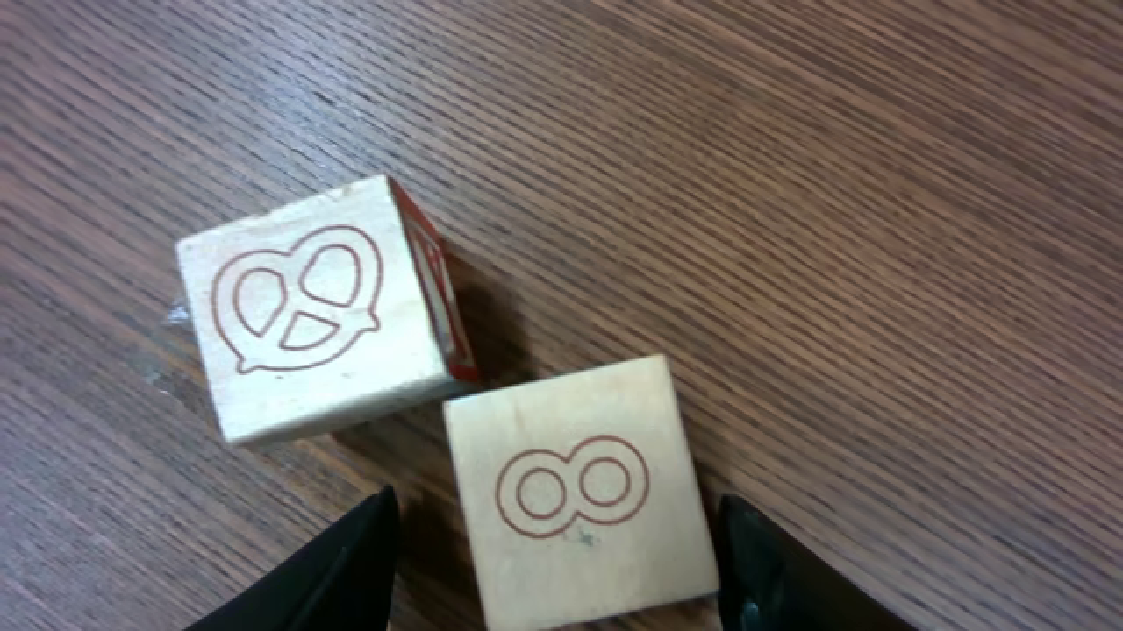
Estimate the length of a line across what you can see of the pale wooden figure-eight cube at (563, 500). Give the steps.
Physical size ≈ 2.9 cm
Endpoints: (467, 522), (694, 472)
Size in the image = √((694 - 467)² + (522 - 472)²) = 232 px
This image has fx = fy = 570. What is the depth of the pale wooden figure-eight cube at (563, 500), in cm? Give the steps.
Depth = focal length · physical size / size in the image = 570 · 2.9 / 232 = 7.1 cm
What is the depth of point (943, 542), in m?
0.097
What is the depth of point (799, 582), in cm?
6.5
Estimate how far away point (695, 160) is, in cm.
10.7
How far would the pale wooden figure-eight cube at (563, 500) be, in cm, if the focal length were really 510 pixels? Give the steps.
Depth = focal length · physical size / size in the image = 510 · 2.9 / 232 = 6.4 cm
